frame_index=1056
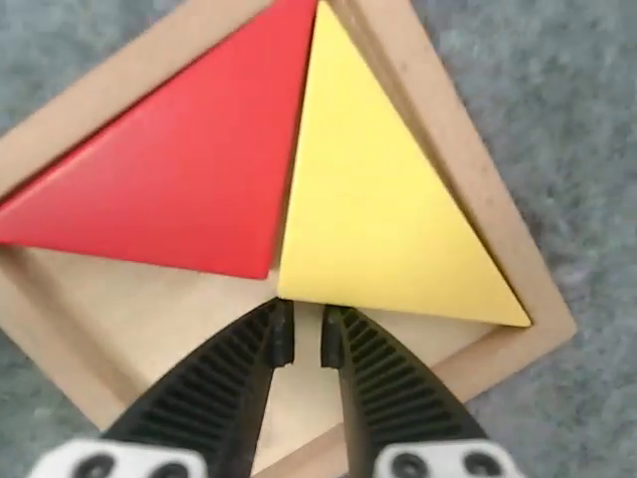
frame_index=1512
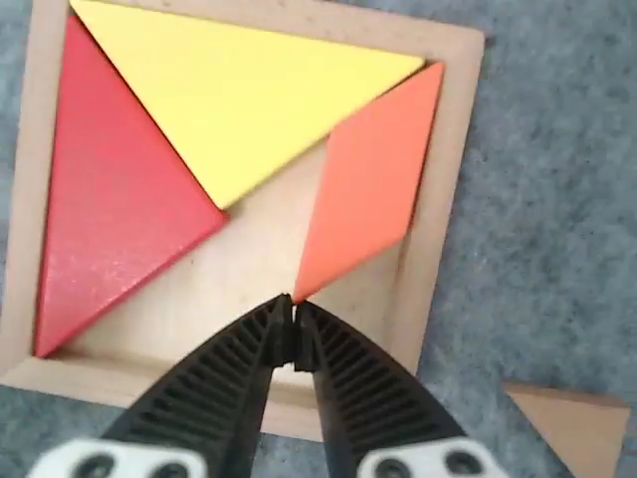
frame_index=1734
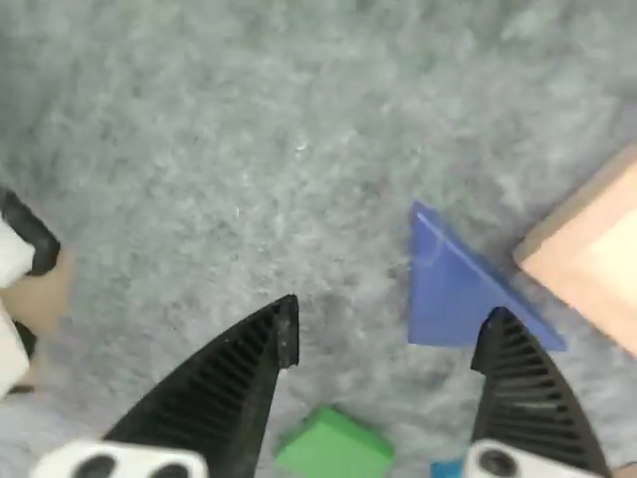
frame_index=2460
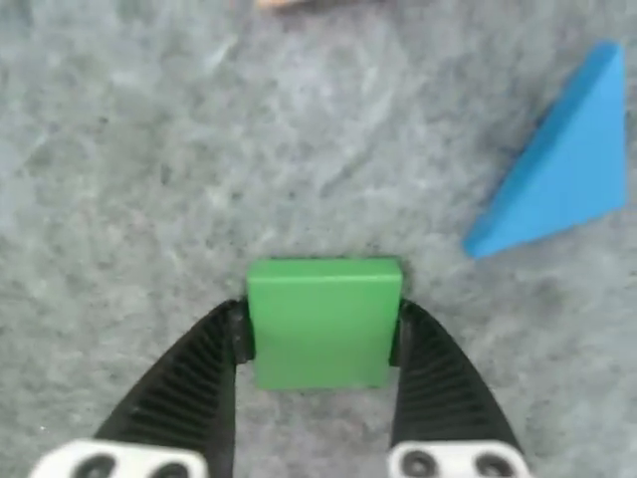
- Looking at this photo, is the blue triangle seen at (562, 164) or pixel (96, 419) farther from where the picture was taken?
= pixel (96, 419)
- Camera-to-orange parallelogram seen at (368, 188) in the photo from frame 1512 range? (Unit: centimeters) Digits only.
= 12.5
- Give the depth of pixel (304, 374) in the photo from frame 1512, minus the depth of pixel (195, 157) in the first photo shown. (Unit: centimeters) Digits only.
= 4.1
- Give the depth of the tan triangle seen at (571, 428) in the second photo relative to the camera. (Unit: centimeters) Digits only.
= 13.2
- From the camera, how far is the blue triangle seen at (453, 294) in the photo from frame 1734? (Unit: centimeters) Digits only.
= 13.9
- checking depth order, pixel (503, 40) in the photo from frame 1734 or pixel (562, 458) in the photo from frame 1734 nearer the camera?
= pixel (562, 458) in the photo from frame 1734
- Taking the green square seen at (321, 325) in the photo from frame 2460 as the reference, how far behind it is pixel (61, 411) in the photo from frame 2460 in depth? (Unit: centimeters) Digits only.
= 2.5
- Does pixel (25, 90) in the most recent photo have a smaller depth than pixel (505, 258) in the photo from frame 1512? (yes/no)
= yes
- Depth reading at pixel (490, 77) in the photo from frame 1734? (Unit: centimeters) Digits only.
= 11.2
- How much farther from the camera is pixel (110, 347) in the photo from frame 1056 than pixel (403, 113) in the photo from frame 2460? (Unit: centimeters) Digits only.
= 2.5
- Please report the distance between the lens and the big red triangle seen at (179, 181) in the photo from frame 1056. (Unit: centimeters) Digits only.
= 10.2
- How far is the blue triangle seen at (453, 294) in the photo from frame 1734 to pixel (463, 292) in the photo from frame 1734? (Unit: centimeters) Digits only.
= 0.3
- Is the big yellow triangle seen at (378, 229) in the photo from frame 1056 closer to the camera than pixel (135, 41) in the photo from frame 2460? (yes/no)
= no
